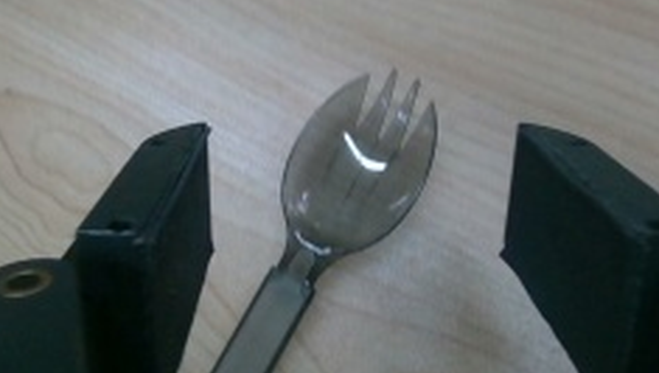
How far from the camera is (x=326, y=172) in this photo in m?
0.143

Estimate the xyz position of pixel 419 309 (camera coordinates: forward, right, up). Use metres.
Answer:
(0.137, 0.019, -0.027)

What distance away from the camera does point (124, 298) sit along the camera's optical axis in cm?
7.0

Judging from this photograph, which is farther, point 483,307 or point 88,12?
point 88,12

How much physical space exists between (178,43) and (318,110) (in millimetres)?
46

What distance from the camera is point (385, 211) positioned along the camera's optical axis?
141 mm

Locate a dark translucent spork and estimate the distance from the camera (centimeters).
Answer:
[360,164], 14.3 centimeters

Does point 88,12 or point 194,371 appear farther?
point 88,12

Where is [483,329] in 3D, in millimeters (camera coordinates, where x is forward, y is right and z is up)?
(135, 33, -30)

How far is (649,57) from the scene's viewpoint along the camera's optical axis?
15.3cm

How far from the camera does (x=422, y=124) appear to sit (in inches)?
5.84

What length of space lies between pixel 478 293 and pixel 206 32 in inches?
3.84

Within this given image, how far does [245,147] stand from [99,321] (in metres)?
0.085

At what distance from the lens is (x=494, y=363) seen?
0.434ft

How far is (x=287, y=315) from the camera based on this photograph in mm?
135

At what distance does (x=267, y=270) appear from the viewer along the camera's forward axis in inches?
5.58

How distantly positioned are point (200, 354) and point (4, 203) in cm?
6.4

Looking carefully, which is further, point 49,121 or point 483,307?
point 49,121
